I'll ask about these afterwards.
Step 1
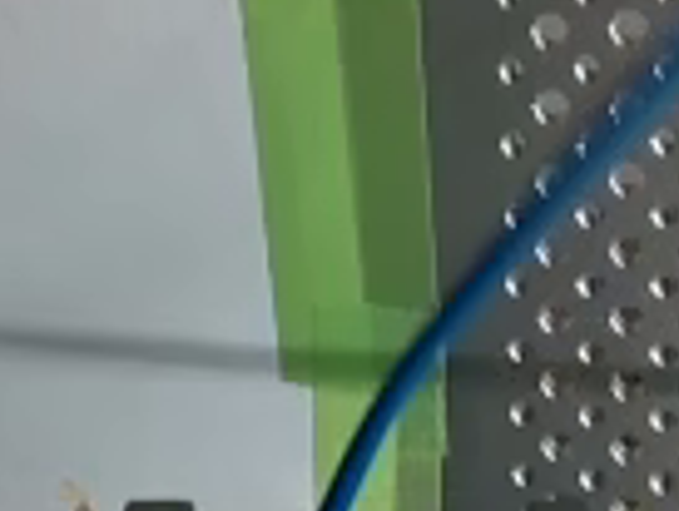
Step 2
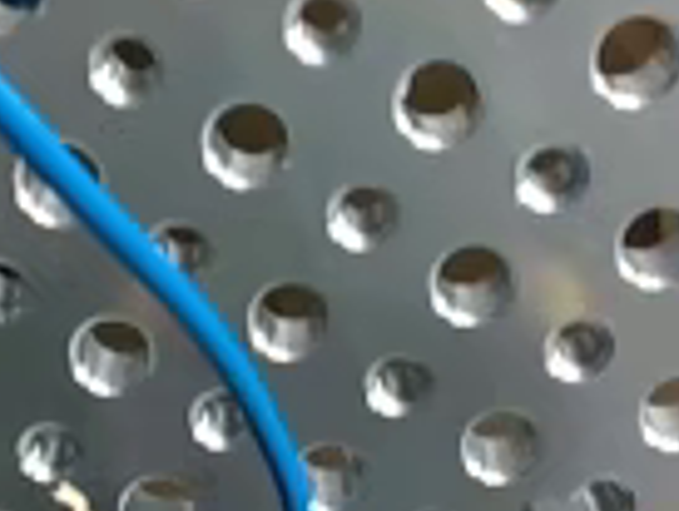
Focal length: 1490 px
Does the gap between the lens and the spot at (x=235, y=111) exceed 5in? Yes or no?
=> yes
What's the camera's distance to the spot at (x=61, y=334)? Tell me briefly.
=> That's 6.4in.
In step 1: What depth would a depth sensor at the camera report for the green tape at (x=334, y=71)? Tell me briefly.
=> I'd say 16.4in.
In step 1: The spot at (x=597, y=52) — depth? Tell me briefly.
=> Its depth is about 15.6in.
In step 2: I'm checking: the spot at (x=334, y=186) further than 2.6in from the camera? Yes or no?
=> yes
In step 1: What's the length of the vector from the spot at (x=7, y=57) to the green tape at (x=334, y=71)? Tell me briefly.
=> ~4.0in
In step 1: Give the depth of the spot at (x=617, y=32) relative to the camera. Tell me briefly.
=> Approximately 15.5in.
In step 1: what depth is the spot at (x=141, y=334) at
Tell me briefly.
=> It's roughly 18.2in from the lens.
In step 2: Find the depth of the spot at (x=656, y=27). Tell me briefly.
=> I'd say 6.1in.
